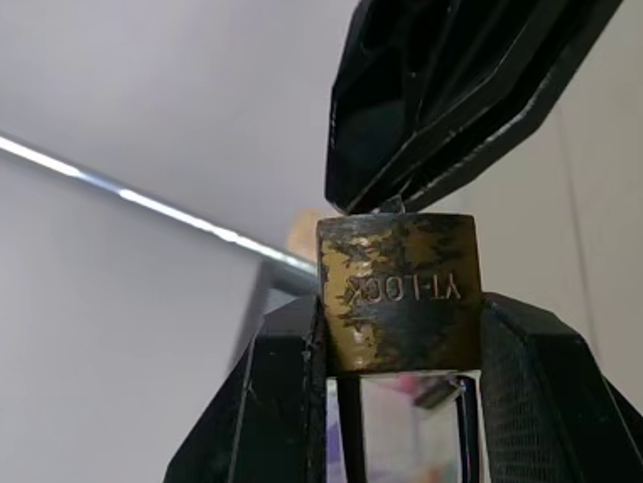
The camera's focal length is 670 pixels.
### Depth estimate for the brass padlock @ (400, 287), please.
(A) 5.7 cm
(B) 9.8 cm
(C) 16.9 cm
B

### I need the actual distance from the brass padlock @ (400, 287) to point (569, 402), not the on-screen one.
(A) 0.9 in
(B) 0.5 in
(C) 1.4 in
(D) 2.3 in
C

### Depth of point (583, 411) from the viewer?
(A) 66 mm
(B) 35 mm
A

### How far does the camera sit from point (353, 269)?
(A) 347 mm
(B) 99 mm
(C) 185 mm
B

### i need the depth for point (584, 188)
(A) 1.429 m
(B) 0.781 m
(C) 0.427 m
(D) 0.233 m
C

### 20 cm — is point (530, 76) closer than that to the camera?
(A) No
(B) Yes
B

